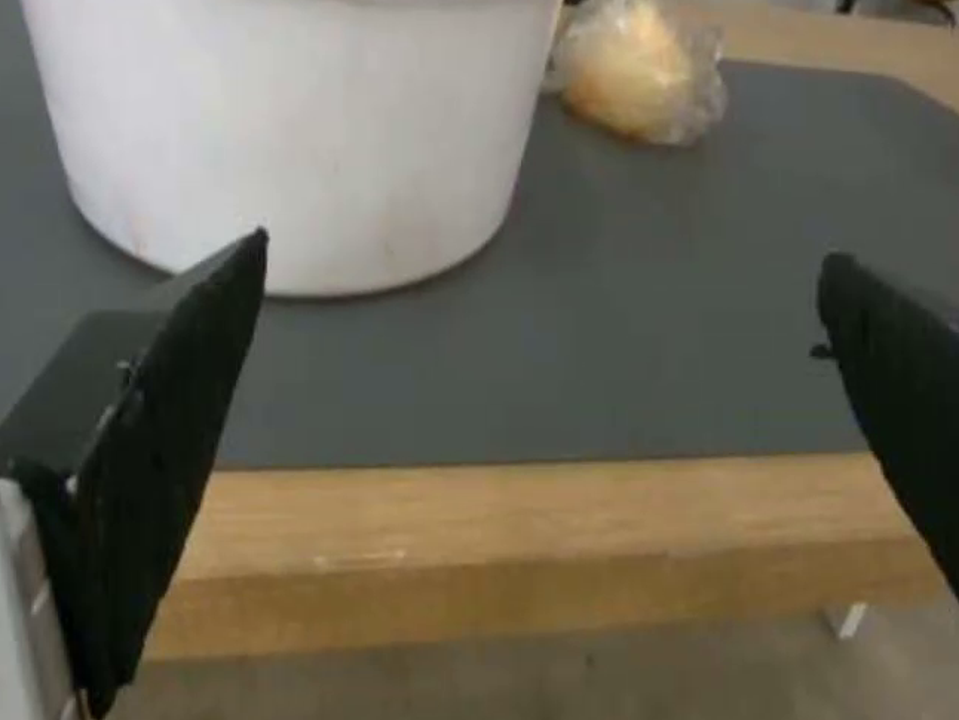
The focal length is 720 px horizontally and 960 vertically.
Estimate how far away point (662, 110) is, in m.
0.398
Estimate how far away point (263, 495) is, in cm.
18.8
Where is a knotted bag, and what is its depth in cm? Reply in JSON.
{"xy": [640, 66], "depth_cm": 39.6}
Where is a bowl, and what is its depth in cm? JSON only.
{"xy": [293, 112], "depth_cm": 21.5}
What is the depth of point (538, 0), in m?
0.242
